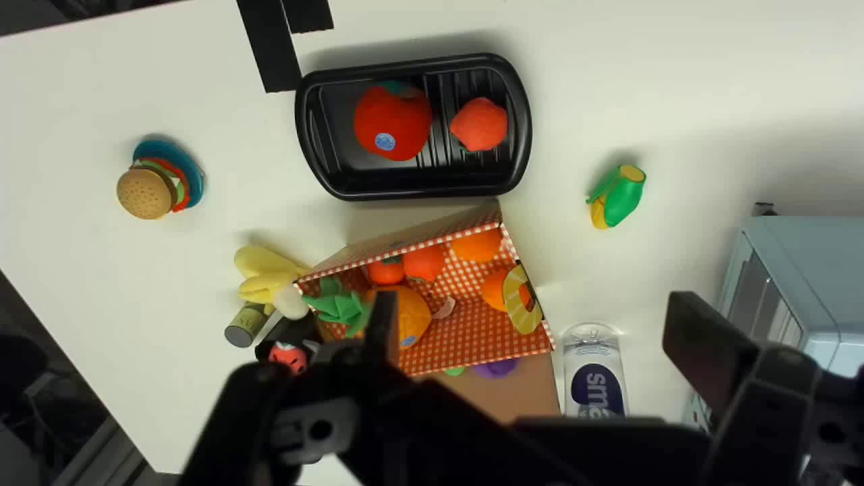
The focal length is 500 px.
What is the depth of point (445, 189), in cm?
55.8
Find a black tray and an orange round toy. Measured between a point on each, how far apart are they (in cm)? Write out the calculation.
Black tray: pixel (448, 173), depth ≈ 57.3 cm
Orange round toy: pixel (421, 260), depth ≈ 58.0 cm
Difference in the image plane ≈ 10.7 cm
Depth difference = 58.0 - 57.3 = 0.7 cm
Total distance = sqrt(difference in the image plane^2 + depth difference^2) = sqrt(10.7^2 + 0.7^2) = 10.7 cm
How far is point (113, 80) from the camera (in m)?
0.608
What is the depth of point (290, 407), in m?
0.106
